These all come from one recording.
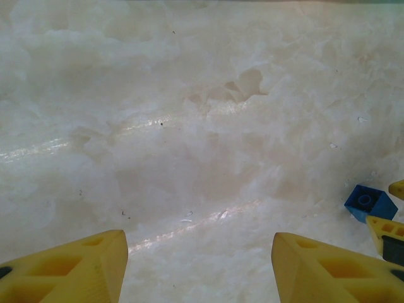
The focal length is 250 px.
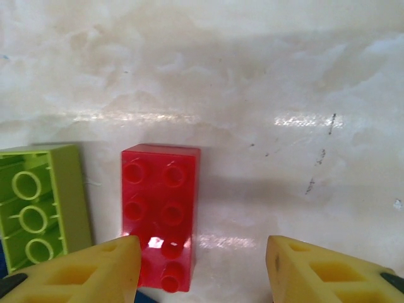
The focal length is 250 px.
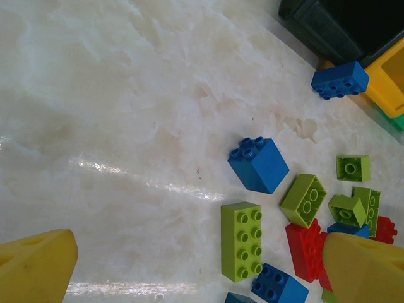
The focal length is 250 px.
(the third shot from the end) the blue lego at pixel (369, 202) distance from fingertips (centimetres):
27.3
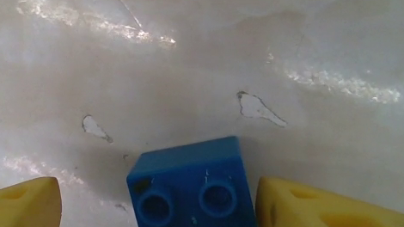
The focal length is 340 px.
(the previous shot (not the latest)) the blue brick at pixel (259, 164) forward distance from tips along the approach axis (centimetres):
11.4
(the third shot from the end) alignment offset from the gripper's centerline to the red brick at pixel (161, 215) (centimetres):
left by 1.7; up by 0.5
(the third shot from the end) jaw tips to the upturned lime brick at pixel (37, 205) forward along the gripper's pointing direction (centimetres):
2.1
